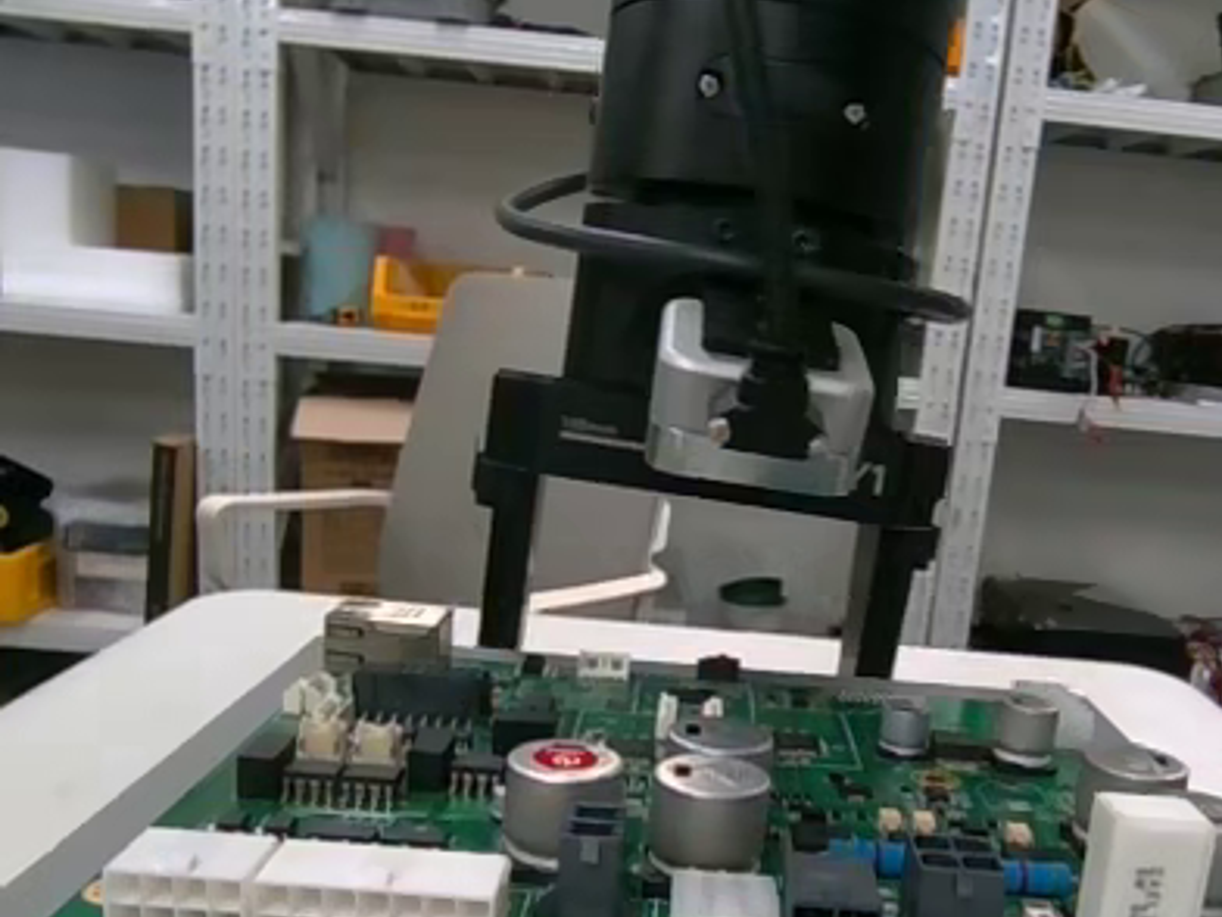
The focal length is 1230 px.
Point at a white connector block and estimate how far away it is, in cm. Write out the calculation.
Pixel: (163, 884)
Endpoints: (103, 880), (246, 891)
Size in pixels = √((246 − 103)² + (891 − 880)²) = 143 px
Actual size ≈ 1.8 cm
Depth = focal length × actual size / size in pixels = 1230 × 1.8 / 143 = 15.5 cm
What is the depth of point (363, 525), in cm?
247.3
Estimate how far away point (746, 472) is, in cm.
23.4
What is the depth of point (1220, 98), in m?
2.42
